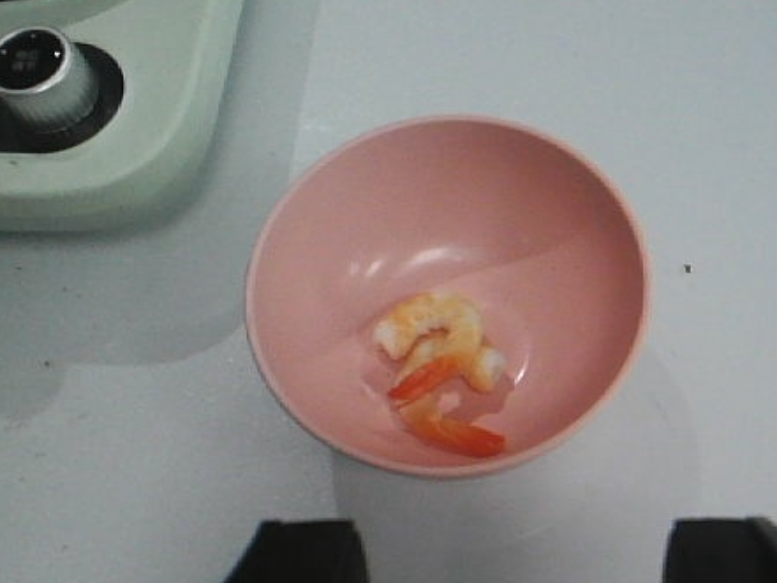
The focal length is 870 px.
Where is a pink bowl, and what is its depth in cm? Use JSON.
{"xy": [478, 208], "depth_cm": 33.5}
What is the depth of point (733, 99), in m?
0.387
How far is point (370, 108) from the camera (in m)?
0.392
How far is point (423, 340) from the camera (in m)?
0.327
